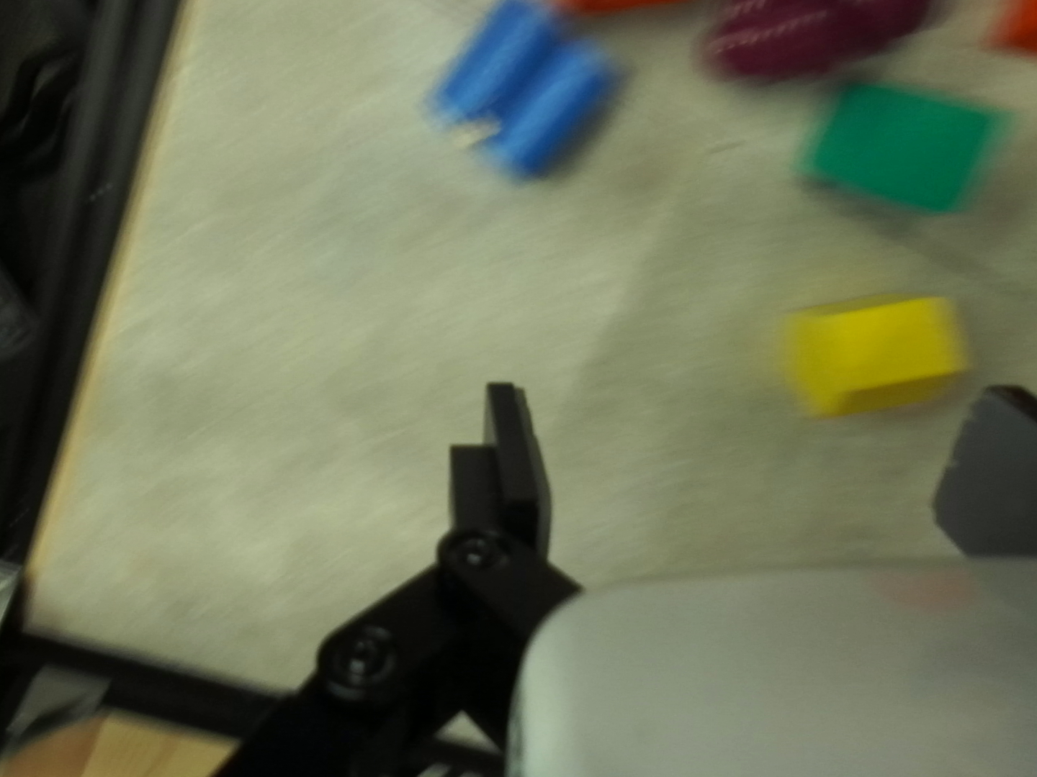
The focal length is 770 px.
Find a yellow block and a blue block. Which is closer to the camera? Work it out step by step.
Yellow block: at (878, 355), depth ~ 26.1 cm
Blue block: at (566, 93), depth ~ 21.9 cm
Depths: 21.9 < 26.1
Answer: blue block
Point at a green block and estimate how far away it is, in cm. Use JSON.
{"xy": [902, 147], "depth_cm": 22.3}
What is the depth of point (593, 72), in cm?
21.4
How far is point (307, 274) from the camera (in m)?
0.271
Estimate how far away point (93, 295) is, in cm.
27.3
